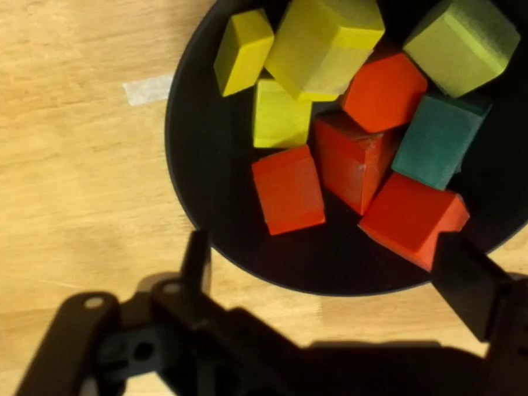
Query: With y measured upward from the image's bottom edge, which of the green block near (x=439, y=142) or the red block near (x=411, y=216) comes first when sorting by y descending?
Result: the green block
Query: If you stood opposite the camera facing the lens, which side is the green block near (x=439, y=142) on, left or right?
Result: left
Query: If this image were projected onto a see-through screen, is the red block near (x=411, y=216) on the left or right for viewers behind the screen?
Result: left
Query: If this photo were cut into a left photo and a right photo, which one, left or right, would the red block near (x=411, y=216) mostly be missing from?
Result: left
Query: If the wrist turned the camera toward the green block near (x=439, y=142), would it be turning left or right?
Result: right
